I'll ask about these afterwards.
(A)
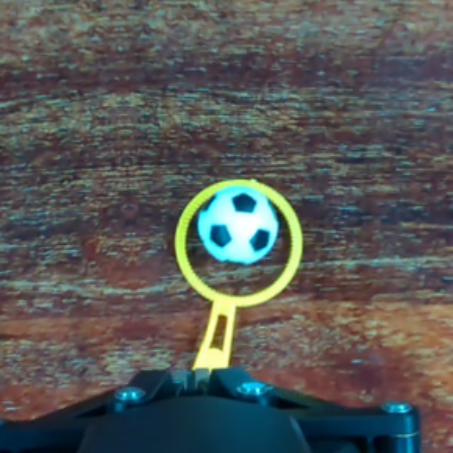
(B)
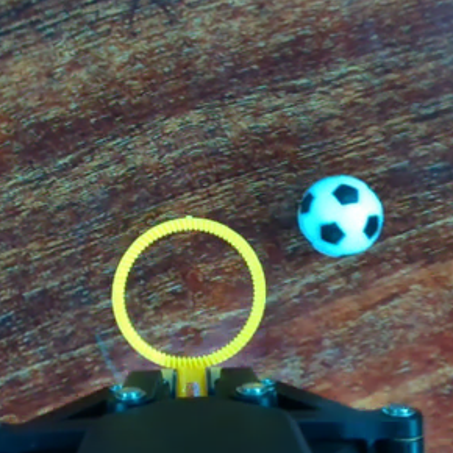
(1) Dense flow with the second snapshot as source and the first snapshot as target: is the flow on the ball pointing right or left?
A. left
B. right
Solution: A
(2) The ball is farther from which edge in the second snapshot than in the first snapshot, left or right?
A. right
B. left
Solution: B
